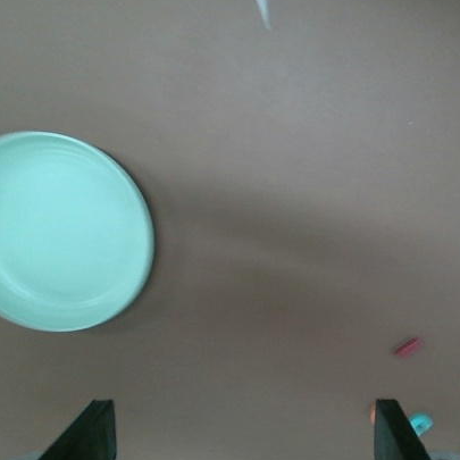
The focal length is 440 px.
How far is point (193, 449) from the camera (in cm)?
50.3
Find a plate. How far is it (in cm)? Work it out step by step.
Position in the image: (49, 236)
Edges: (48, 133), (48, 329)
Size in pixels = 329 - 133 = 196 px
Actual size ≈ 19.5 cm
Depth = focal length × actual size / size in pixels = 440 × 19.5 / 196 = 43.8 cm
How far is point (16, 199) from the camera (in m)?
0.434
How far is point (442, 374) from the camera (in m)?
0.480
